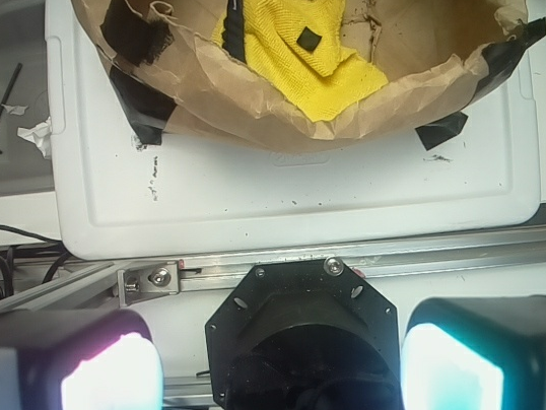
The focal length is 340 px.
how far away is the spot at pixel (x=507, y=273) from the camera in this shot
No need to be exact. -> 10 inches
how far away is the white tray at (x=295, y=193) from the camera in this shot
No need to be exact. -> 11 inches
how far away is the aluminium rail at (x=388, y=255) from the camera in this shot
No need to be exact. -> 11 inches
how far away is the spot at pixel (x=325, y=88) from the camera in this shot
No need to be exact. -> 11 inches
